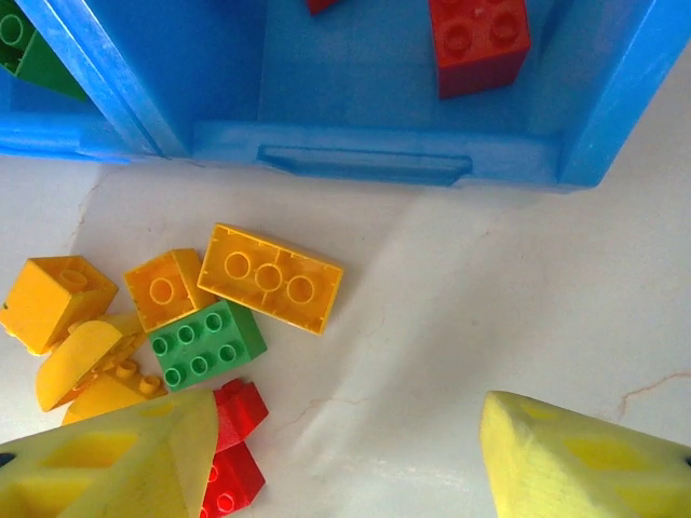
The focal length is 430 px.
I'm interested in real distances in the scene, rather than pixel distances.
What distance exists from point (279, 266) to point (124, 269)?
0.100 m

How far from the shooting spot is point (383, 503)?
20.7 centimetres

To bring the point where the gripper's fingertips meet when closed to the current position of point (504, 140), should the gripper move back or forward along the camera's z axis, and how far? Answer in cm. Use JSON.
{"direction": "forward", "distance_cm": 4.2}

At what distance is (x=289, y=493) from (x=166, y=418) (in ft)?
0.557

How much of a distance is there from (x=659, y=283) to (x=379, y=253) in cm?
11.9

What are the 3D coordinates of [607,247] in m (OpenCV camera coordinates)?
(0.113, -0.005, 0.180)

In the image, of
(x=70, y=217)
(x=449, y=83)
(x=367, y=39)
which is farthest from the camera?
(x=70, y=217)

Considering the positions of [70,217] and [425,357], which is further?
[70,217]

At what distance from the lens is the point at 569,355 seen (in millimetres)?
185

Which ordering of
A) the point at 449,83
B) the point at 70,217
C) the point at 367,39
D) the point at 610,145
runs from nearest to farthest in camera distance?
the point at 610,145, the point at 449,83, the point at 367,39, the point at 70,217

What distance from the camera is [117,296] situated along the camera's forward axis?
0.234 m

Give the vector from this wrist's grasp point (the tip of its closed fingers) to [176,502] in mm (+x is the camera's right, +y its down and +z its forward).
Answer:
(-31, 9, -20)

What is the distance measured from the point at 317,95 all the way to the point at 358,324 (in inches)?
4.36

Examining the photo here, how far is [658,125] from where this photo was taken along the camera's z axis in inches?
6.82

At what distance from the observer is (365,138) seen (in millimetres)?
145

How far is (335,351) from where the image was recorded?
0.208m

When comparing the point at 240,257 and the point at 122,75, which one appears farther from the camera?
the point at 240,257

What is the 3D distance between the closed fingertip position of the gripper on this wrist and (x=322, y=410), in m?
0.125

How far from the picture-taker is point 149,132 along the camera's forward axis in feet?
0.493

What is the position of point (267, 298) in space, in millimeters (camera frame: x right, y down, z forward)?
(-35, 18, 194)

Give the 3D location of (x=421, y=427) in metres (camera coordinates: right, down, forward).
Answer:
(0.037, 0.080, 0.201)

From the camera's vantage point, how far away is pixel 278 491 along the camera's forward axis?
0.719 ft

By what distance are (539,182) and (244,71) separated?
5.25 inches

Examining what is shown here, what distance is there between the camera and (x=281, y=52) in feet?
0.665

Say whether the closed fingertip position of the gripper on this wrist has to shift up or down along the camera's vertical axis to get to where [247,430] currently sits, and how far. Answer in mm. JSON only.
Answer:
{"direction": "down", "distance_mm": 46}

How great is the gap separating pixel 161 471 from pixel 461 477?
0.557 feet

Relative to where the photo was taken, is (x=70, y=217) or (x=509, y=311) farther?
(x=70, y=217)
